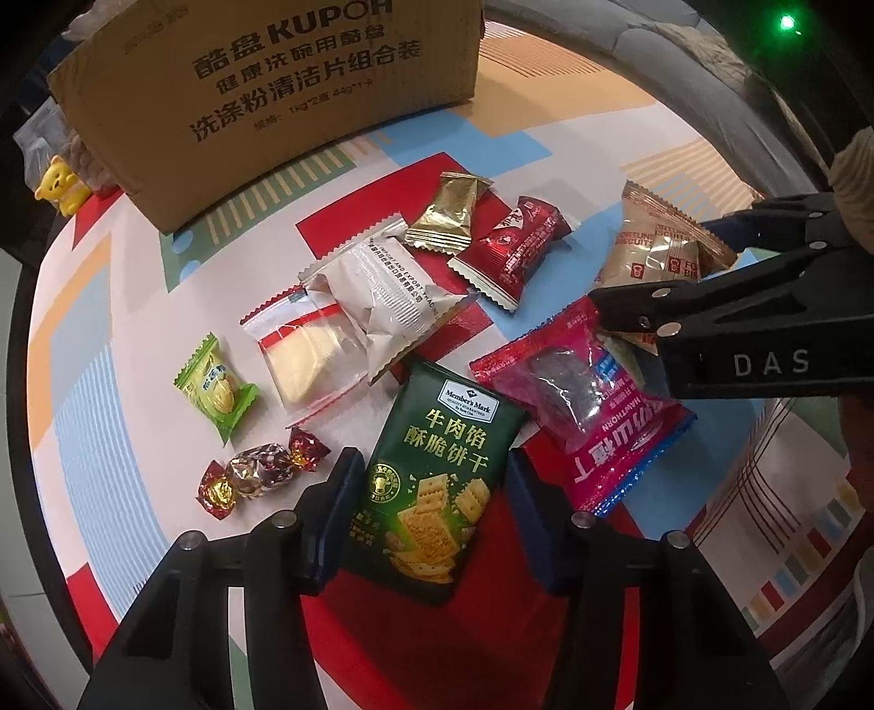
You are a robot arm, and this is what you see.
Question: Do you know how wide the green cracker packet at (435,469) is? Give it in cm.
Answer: 4.3cm

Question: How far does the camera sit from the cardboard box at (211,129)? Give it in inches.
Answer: 4.3in

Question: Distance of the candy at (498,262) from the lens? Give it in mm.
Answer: 129mm

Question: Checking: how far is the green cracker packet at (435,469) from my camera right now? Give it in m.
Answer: 0.110m

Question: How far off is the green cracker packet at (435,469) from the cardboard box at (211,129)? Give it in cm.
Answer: 19.5cm

